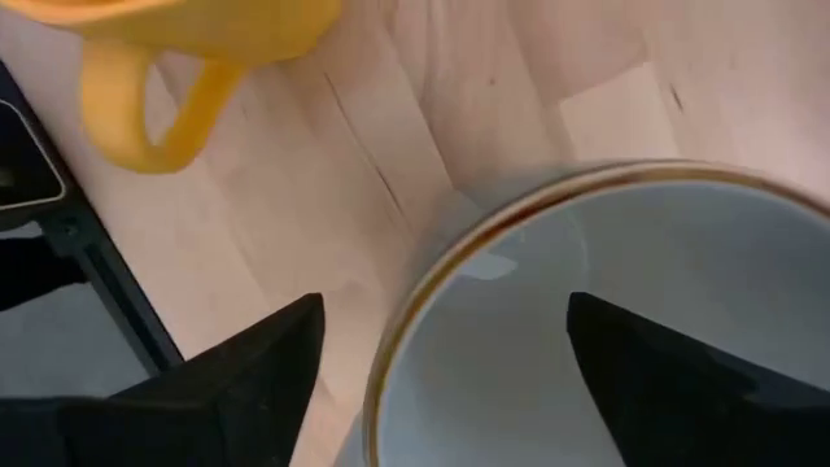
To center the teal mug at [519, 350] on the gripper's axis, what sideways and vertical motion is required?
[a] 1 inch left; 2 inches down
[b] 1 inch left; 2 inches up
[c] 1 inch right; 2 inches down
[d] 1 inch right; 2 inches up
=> [c] 1 inch right; 2 inches down
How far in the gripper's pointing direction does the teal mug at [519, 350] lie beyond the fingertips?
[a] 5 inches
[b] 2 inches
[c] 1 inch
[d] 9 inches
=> [b] 2 inches
